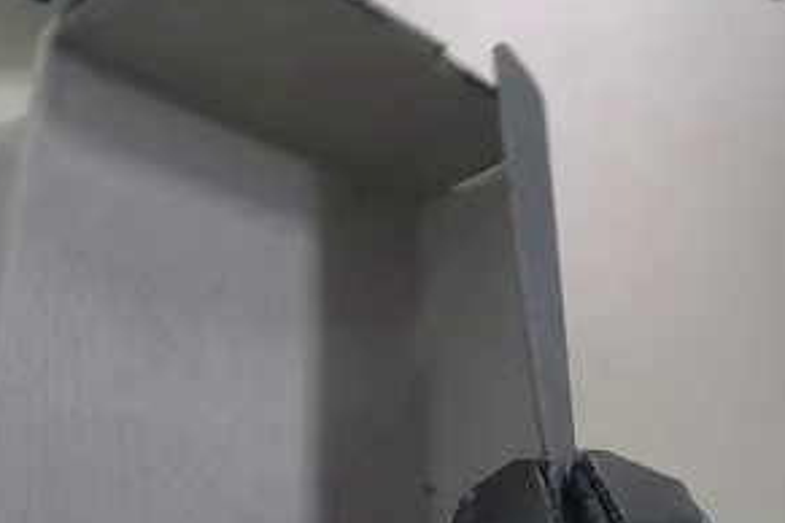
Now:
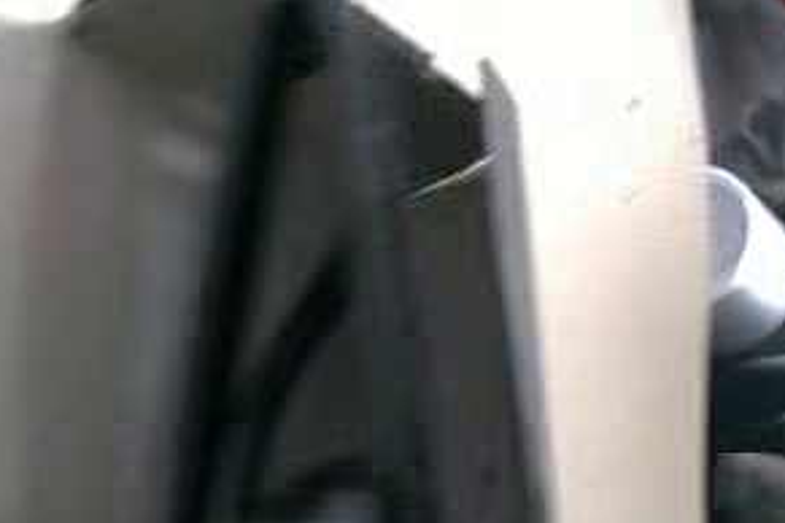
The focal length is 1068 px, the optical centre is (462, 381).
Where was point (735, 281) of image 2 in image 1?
out of view
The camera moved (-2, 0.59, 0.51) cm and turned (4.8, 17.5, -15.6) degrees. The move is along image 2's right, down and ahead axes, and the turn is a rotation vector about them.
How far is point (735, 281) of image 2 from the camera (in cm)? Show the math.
In image 1: out of view, so can't triangulate
Depth by eye ≈ 39.5 cm
